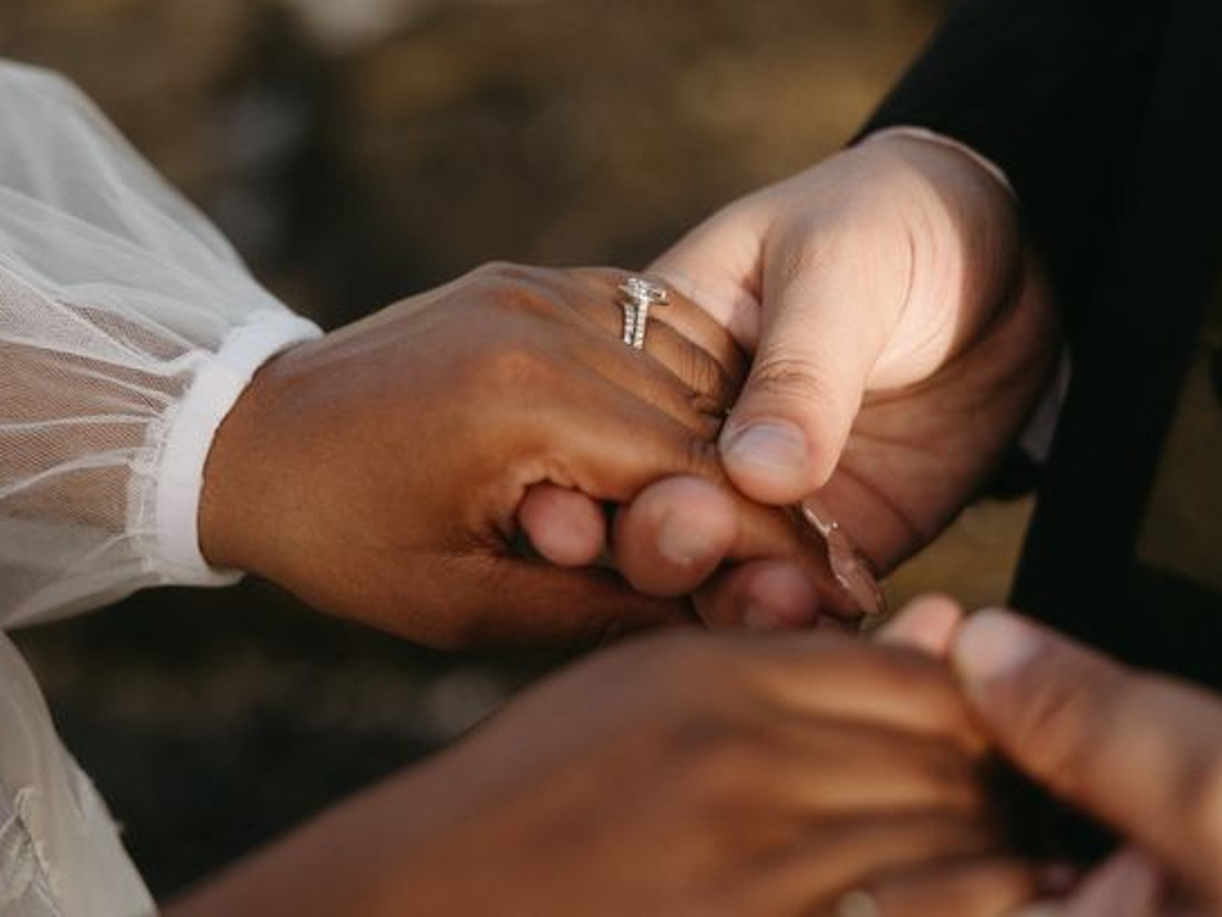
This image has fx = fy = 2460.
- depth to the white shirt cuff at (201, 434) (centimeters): 56.0
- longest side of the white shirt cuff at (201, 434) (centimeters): 6.3
